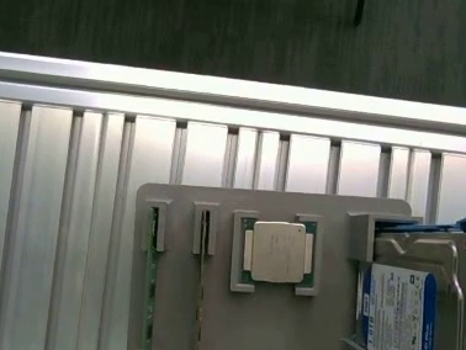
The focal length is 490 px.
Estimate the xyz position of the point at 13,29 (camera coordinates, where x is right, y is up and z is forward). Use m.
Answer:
(-0.550, 0.364, 1.211)

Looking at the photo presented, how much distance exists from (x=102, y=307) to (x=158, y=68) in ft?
3.13

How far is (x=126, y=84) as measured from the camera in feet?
1.23

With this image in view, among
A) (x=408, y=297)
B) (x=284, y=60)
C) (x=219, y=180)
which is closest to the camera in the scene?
(x=408, y=297)

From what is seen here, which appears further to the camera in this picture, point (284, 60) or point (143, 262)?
point (284, 60)

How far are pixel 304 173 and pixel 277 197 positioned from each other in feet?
0.10

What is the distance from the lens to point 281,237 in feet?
1.15

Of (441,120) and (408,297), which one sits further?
(441,120)

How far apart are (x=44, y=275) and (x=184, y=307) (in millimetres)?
109

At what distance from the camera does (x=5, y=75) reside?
0.37 m

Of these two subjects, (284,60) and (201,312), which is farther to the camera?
(284,60)

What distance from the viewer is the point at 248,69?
125.6cm

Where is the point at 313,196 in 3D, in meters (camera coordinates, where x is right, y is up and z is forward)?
(0.061, -0.017, 0.371)

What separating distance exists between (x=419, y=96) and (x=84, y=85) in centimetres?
110.8

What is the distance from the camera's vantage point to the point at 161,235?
33.6cm

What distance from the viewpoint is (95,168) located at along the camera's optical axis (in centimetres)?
36.7

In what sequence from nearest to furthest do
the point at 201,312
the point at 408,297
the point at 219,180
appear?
the point at 408,297
the point at 201,312
the point at 219,180

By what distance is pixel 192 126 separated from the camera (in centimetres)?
37.7

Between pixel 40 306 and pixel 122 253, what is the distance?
0.07m

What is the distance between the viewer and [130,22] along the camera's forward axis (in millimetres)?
1241

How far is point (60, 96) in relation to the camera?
0.37 metres

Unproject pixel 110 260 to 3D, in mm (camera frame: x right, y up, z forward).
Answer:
(-93, -65, 359)

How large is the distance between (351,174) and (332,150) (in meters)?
0.02
